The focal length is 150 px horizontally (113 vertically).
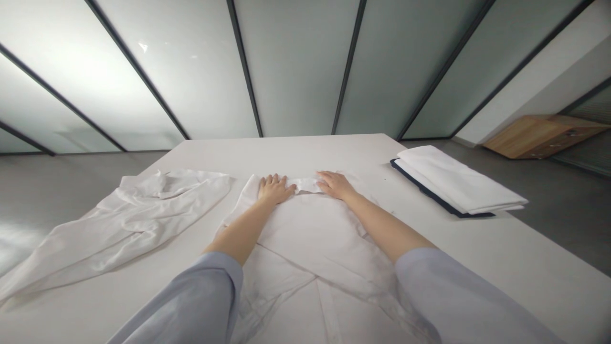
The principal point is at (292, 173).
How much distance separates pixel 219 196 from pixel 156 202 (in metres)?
0.17

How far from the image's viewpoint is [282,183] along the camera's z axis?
1.634 feet

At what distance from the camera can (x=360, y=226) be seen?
37.8 cm

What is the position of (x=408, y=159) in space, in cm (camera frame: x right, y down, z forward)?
(41.7, -6.6, 53.4)

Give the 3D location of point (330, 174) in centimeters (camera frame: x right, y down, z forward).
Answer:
(13.0, 0.7, 50.3)

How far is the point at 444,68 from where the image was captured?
145.8 cm

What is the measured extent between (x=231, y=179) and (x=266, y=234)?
31.1 cm

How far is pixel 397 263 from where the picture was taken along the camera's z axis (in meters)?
0.26

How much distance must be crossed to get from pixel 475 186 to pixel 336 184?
1.194 ft

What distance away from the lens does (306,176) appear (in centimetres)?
53.6

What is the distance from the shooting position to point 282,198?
447 millimetres

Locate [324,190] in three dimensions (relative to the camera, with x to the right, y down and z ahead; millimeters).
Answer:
(101, 71, 463)

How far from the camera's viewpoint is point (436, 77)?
5.007ft

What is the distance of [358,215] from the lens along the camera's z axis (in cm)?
38.6

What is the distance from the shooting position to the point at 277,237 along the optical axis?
356 mm

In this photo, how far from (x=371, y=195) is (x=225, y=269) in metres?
0.44

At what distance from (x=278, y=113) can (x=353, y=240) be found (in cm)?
189.6

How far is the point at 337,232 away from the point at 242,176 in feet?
1.45
